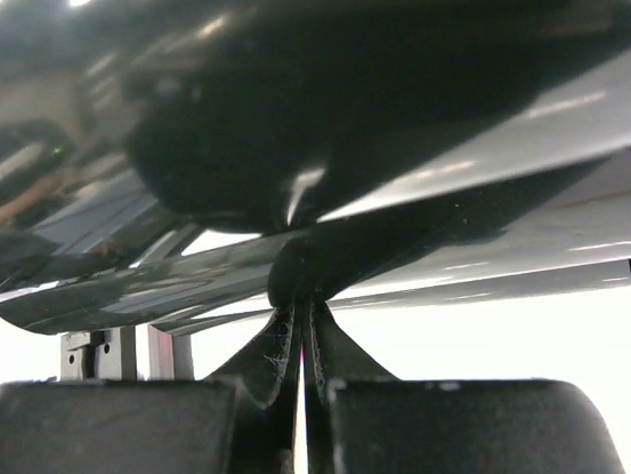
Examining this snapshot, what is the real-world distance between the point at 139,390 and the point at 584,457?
0.033 metres

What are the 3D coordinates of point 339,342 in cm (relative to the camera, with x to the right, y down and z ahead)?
(0.5, 2.3, 9.8)

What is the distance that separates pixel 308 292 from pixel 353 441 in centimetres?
9.5

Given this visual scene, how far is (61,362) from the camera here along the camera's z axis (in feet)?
1.004

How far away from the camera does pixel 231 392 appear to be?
0.036 m

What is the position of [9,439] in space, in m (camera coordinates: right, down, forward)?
(-0.022, 0.014, 0.031)

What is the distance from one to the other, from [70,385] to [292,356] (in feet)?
0.198

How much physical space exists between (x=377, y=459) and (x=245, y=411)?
15 mm

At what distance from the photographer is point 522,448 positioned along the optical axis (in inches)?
1.23

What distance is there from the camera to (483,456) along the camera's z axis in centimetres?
3.1

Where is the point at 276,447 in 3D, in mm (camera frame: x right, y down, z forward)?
(-5, 25, 54)

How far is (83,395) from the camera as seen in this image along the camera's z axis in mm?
34

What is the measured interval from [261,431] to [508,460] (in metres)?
0.025

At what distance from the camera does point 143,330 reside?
28.2 cm

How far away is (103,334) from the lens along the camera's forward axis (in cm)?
28.8

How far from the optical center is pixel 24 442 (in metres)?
0.031

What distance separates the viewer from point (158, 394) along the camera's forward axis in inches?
1.33
